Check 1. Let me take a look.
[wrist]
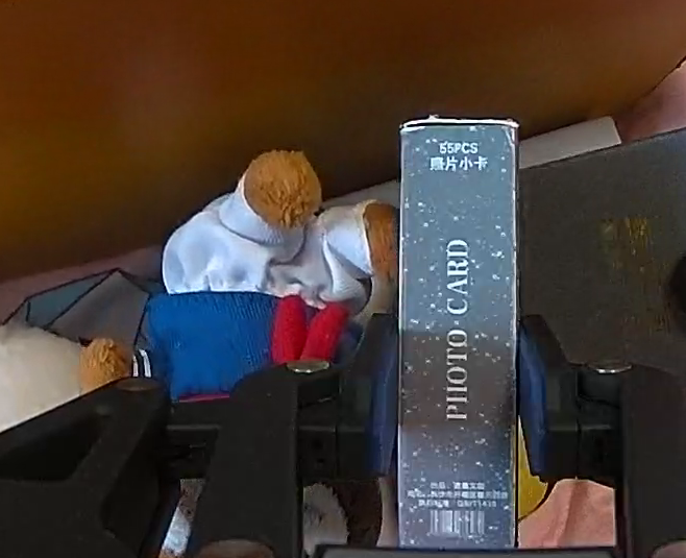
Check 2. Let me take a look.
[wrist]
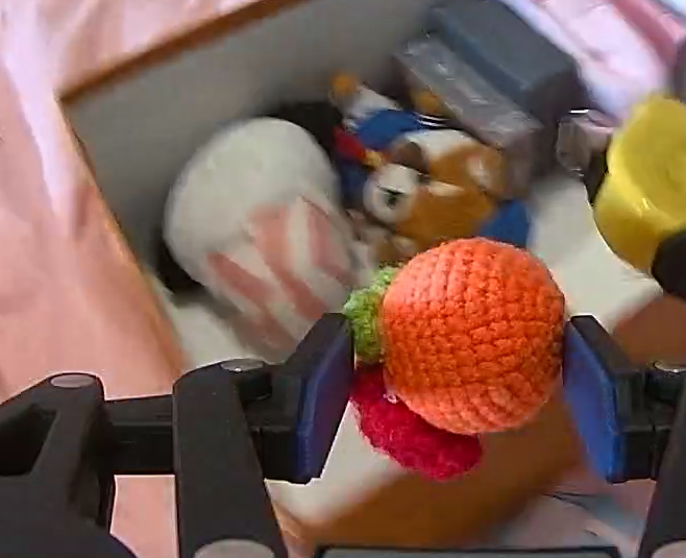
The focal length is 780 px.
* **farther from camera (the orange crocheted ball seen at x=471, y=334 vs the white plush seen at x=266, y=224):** the white plush
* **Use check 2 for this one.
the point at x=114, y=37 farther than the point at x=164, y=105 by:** 14 cm
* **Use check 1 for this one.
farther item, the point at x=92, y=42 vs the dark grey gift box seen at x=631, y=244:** the dark grey gift box seen at x=631, y=244
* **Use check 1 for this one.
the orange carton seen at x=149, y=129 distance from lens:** 17 cm
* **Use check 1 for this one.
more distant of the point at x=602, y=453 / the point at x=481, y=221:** the point at x=481, y=221
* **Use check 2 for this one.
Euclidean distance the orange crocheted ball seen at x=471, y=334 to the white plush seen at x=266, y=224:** 18 cm
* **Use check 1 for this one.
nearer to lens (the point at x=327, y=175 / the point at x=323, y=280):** the point at x=323, y=280
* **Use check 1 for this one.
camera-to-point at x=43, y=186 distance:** 17 cm
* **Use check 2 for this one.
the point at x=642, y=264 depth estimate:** 18 cm
